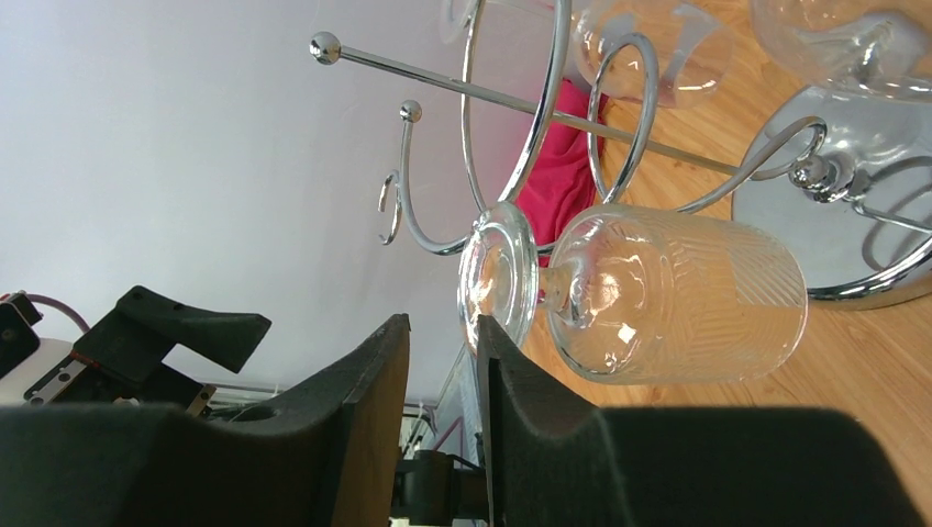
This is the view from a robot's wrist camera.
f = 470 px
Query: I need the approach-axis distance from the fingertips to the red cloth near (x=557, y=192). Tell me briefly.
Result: That'd be 35.0 centimetres.
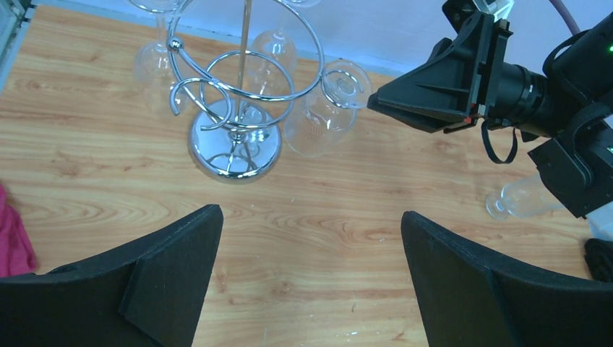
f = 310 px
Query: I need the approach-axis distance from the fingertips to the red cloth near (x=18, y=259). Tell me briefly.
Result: That'd be 6.8 centimetres.
